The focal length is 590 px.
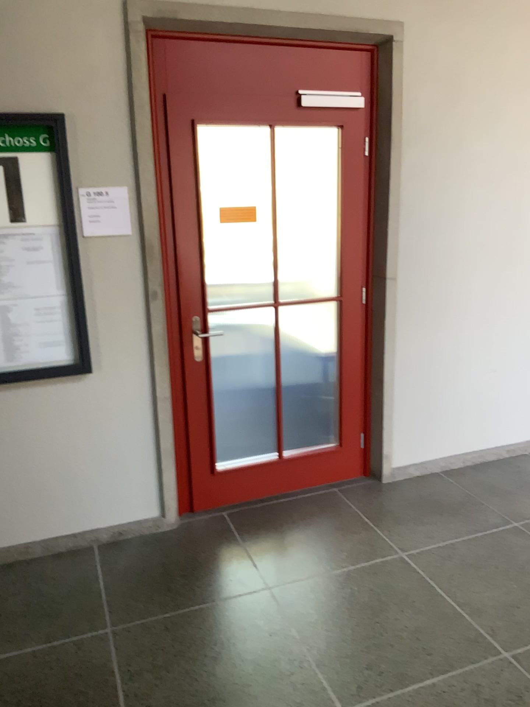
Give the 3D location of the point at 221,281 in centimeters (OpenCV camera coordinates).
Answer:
(-22, -32, 297)

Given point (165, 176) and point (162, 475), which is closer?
point (165, 176)

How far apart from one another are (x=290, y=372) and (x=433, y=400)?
950mm

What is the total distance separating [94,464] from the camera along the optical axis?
2889mm

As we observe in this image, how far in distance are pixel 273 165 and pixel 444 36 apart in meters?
1.14

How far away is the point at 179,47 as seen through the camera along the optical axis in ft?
8.76

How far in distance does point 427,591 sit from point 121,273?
1944 mm

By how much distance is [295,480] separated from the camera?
11.1ft

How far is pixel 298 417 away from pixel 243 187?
1.28m

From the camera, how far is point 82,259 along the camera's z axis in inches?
105

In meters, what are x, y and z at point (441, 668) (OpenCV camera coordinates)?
(0.63, 1.15, 2.10)

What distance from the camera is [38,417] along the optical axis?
2.75 m

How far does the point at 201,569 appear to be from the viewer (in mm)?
2693

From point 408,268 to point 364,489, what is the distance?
1.28 metres

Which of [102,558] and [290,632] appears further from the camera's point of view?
[102,558]

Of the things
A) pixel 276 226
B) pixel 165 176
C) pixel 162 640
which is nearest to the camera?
pixel 162 640

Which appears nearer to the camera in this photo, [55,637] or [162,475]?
[55,637]

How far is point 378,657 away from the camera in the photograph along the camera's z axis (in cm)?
216

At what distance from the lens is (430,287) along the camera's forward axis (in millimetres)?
3361

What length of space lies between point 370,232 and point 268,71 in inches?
38.2

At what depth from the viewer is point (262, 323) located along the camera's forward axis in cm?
309

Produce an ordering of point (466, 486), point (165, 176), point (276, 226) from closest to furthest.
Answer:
point (165, 176) → point (276, 226) → point (466, 486)

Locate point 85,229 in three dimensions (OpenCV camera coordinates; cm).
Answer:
(-79, -52, 263)
